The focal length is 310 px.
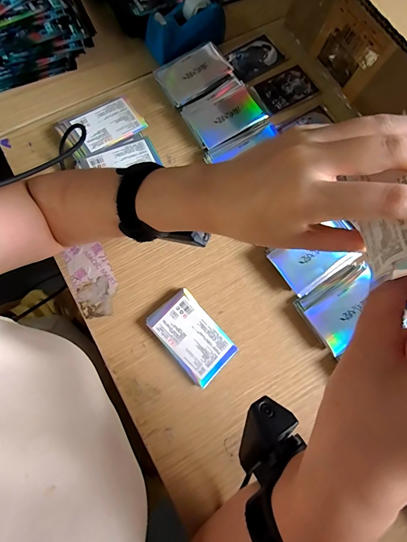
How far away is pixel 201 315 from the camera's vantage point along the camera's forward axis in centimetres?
37.5

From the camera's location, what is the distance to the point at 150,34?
0.403 meters

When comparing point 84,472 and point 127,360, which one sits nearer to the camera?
point 84,472

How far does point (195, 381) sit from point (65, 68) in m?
0.461

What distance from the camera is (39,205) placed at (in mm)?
290

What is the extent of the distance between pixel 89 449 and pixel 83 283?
0.183 metres

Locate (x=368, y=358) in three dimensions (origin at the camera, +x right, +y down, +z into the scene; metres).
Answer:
(0.079, 0.041, 0.162)

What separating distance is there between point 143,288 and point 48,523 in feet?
0.745

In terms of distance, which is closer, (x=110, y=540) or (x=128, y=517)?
(x=110, y=540)

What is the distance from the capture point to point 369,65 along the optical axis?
39.2 cm

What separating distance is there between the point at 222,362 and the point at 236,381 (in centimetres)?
2.7

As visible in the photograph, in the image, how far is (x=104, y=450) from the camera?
0.264 m

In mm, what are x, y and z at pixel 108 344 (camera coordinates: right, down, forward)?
(-112, 83, 368)

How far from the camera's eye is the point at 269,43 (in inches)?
18.03

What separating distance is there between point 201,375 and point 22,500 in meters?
0.204

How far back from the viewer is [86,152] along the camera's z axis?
38.0 centimetres

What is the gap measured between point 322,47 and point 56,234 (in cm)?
45.6

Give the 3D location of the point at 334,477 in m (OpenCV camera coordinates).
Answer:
(0.061, 0.097, 0.166)

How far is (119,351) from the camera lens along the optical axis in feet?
1.210

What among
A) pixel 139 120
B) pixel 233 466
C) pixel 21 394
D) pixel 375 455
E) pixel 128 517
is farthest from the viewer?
pixel 139 120

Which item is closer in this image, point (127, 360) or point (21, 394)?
point (21, 394)

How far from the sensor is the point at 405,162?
156 millimetres

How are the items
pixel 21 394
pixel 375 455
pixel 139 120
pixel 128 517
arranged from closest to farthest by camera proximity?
pixel 375 455 < pixel 21 394 < pixel 128 517 < pixel 139 120
